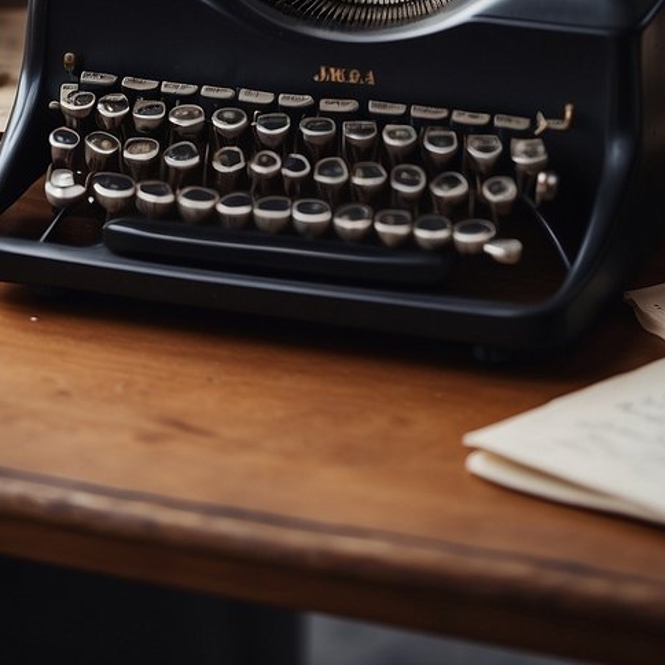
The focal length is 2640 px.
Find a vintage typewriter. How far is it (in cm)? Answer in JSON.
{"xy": [368, 84], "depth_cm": 115.9}
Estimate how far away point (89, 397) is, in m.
1.088
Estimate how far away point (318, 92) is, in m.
1.166
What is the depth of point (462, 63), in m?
1.144
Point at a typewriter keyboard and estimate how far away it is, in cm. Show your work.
Position in the image: (294, 177)
Edges: (55, 157), (554, 193)
Apparent size = √((554 - 55)² + (193 - 157)²) = 500 px
True size ≈ 21.8 cm
Depth = focal length × true size / apparent size = 2640 × 21.8 / 500 = 115.1 cm
